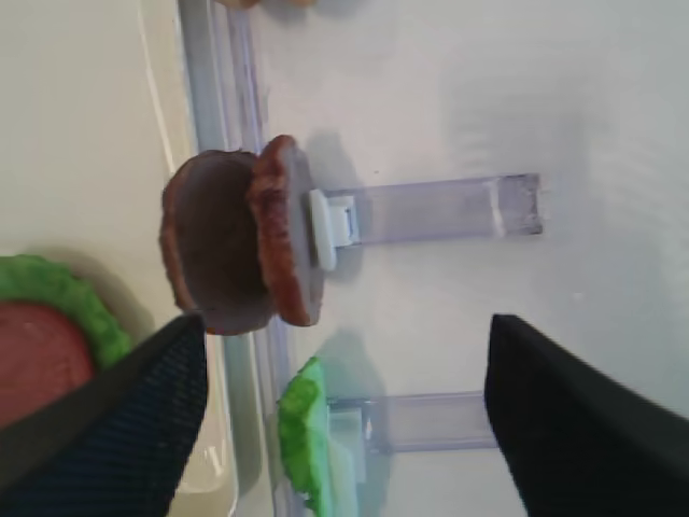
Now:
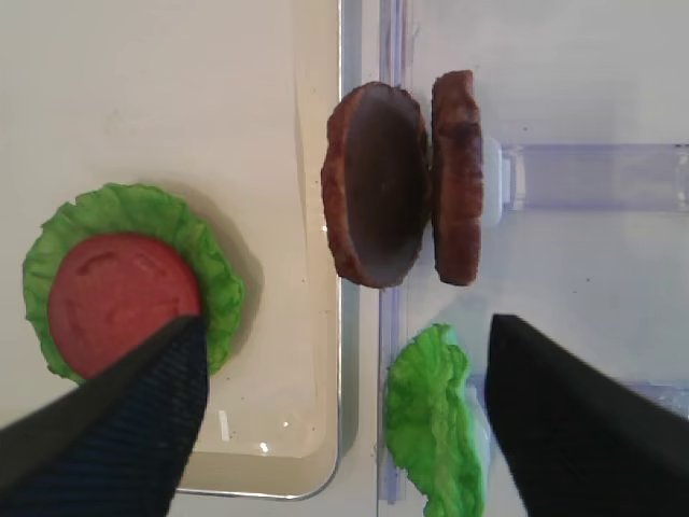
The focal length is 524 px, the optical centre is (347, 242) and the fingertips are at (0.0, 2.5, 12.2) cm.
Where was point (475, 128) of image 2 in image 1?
[277, 195]
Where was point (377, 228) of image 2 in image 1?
[225, 282]
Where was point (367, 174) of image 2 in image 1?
[205, 236]
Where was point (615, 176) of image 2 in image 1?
[443, 210]
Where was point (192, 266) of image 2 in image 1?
[80, 326]
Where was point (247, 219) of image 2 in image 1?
[132, 275]
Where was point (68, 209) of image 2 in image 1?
out of view
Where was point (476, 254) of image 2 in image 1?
[300, 300]
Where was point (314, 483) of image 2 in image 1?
out of view
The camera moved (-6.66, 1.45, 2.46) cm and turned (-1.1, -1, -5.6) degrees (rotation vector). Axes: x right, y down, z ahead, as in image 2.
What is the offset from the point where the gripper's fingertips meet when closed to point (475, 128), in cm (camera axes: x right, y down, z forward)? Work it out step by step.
Match in image 1: (277, 195)
Lens distortion: small
Without the rotation = (277, 195) rotated by (1.1, 1, 5.6) degrees = (292, 179)
Parallax in x = 292 − 475 = -183 px
Pixels from centre = 292 − 347 = -55 px
Depth = (focal length × move right − pixels from centre × move ahead) ÷ parallax = (524 × (-6.66) − (-55) × 2.46) ÷ (-183) = (-3489.84 − (-135.3)) ÷ (-183) = -3354.54 ÷ (-183) = 18.3 cm
Right of the camera = (x − centre x) × depth ÷ focal length = (475 − 347) × 18.3 ÷ 524 = 4.5 cm
Down from the camera = (y − centre y) × depth ÷ focal length = (128 − 242) × 18.3 ÷ 524 = -4.0 cm
From the fingertips = (right, down, depth) − fingertips = (4.5, -4.0, 18.3) − (0.0, 2.5, 12.2) = (4.5, -6.5, 6.1) cm
Between the fingers? no
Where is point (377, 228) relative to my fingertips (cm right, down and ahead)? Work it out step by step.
Match in image 1: (225, 282)
Lens distortion: small
Without the rotation = (225, 282) rotated by (1.1, 1, 5.6) degrees = (232, 260)
Parallax in x = 232 − 377 = -145 px
Pixels from centre = 232 − 347 = -115 px
Depth = (focal length × move right − pixels from centre × move ahead) ÷ parallax = (524 × (-6.66) − (-115) × 2.46) ÷ (-145) = (-3489.84 − (-282.9)) ÷ (-145) = -3206.94 ÷ (-145) = 22.1 cm
Right of the camera = (x − centre x) × depth ÷ focal length = (377 − 347) × 22.1 ÷ 524 = 1.3 cm
Down from the camera = (y − centre y) × depth ÷ focal length = (228 − 242) × 22.1 ÷ 524 = -0.6 cm
From the fingertips = (right, down, depth) − fingertips = (1.3, -0.6, 22.1) − (0.0, 2.5, 12.2) = (1.3, -3.1, 9.9) cm
Between the fingers? no
